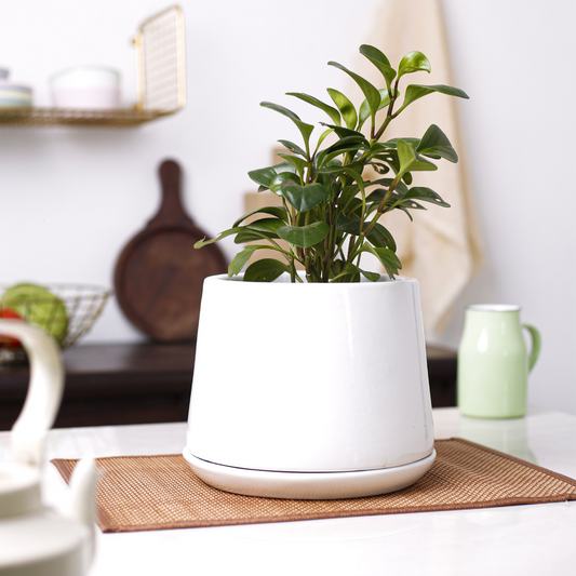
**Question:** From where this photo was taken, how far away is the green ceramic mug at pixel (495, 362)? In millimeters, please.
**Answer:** 1301

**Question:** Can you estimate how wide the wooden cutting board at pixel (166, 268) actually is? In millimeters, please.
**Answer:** 203

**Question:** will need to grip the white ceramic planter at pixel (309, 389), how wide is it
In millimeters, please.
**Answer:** 197

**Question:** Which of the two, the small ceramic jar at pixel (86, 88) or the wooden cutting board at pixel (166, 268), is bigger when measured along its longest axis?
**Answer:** wooden cutting board

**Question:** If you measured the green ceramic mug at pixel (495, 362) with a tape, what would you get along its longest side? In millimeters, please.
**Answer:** 132

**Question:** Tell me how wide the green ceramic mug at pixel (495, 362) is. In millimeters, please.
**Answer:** 88

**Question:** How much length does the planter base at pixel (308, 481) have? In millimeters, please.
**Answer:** 192

